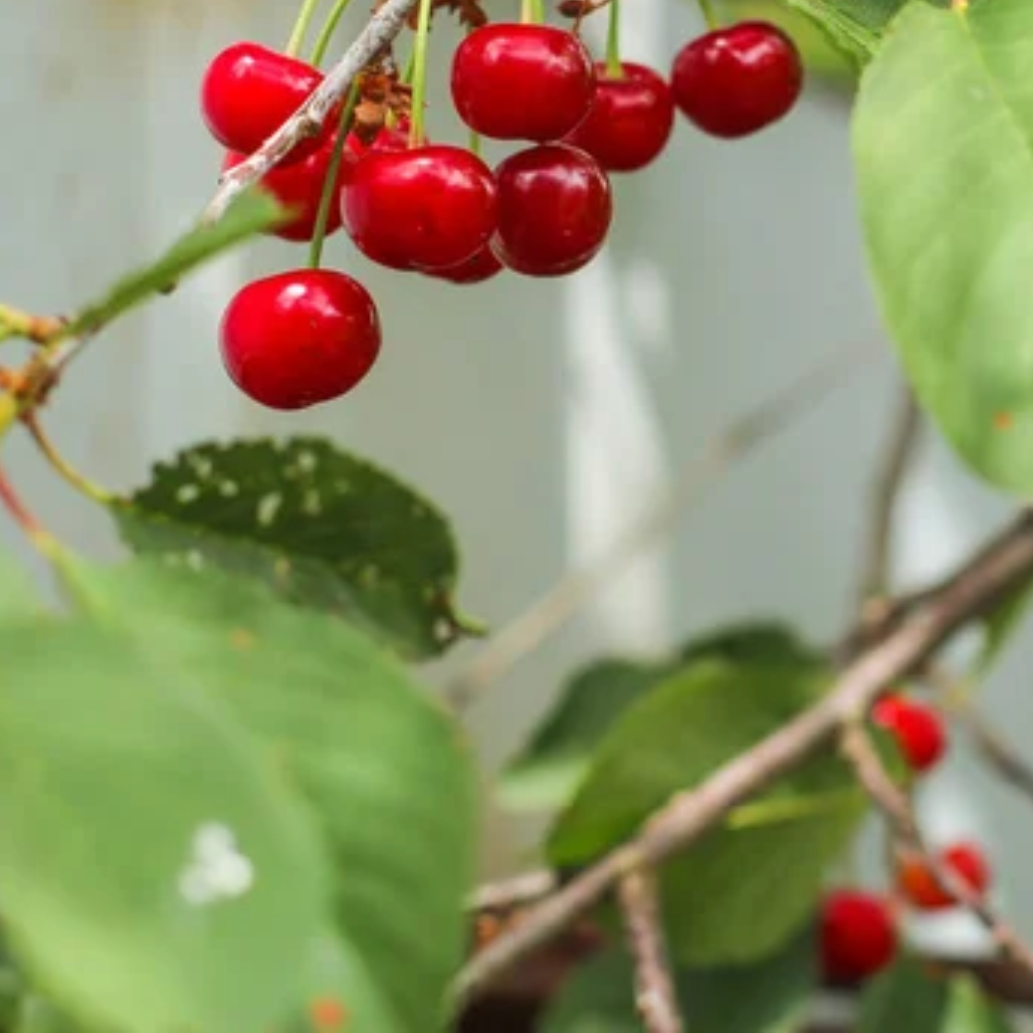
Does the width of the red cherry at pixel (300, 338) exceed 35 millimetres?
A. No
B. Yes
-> A. No
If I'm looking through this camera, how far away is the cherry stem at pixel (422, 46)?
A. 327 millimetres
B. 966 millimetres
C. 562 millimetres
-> A. 327 millimetres
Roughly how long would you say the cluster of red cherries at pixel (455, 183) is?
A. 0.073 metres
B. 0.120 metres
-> A. 0.073 metres
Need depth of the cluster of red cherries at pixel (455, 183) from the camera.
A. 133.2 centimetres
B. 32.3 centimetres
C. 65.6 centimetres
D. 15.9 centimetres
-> B. 32.3 centimetres
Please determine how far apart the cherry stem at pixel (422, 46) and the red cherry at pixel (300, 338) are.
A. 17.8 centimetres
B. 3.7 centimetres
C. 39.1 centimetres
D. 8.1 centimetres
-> B. 3.7 centimetres
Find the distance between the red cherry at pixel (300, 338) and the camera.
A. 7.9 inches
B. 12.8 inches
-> B. 12.8 inches
